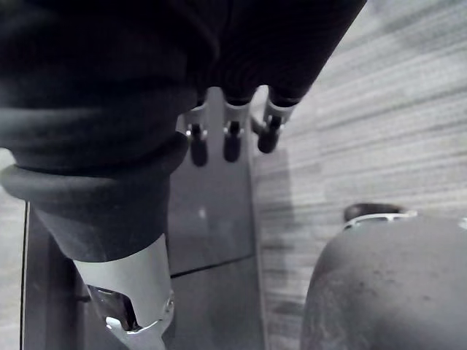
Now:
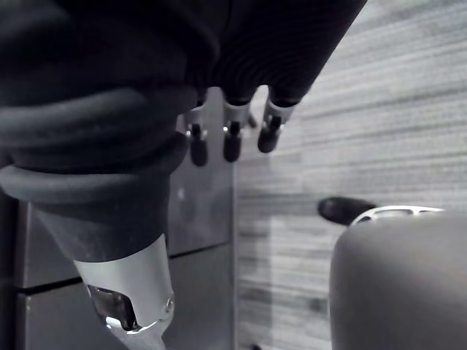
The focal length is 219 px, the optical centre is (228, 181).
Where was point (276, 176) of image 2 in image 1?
[297, 188]
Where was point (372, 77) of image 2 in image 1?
[385, 82]
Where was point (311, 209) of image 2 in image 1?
[337, 217]
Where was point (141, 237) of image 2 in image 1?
on the gripper
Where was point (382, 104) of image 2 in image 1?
[399, 107]
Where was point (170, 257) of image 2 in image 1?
[197, 268]
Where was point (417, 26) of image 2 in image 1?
[425, 27]
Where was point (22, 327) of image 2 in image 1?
[80, 326]
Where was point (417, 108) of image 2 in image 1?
[435, 107]
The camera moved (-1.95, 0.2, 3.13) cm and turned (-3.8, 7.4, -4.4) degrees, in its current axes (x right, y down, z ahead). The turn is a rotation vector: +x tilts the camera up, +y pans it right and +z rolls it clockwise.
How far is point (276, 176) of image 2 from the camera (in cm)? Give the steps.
Match in image 1: (297, 188)
Lens distortion: small
With the camera's turn undone = (297, 188) rotated by (3.8, -7.4, 4.4) degrees = (267, 178)
Parallax in x = 267 - 276 = -9 px, too small to triangulate
Estimated depth ~ 62.6 cm
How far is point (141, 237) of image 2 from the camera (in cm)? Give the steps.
Match in image 1: it moves with the camera, so can't triangulate
Estimated depth ~ 6.3 cm
